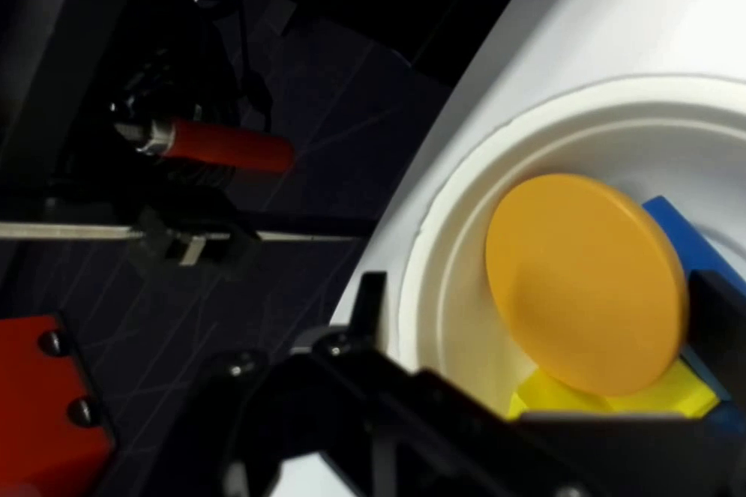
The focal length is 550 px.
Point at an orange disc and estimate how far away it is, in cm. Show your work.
Position in the image: (585, 273)
Endpoints: (505, 197), (667, 368)
Size in the image = sqrt((667 - 505)^2 + (368 - 197)^2) = 236 px
True size: about 7.3 cm
Distance = focal length * true size / size in the image = 550 * 7.3 / 236 = 17.0 cm
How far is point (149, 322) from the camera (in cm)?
175.9
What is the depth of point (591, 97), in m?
0.163
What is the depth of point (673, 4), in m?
0.210
